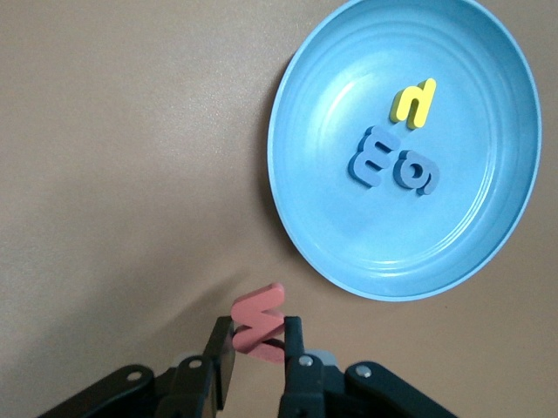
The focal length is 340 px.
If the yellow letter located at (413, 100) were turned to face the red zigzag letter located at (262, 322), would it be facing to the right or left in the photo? Left
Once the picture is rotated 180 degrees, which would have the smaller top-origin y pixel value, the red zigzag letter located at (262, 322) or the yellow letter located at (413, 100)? The red zigzag letter
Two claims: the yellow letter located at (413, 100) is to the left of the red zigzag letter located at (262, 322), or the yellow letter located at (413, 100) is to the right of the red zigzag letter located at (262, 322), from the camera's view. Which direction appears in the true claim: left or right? Right
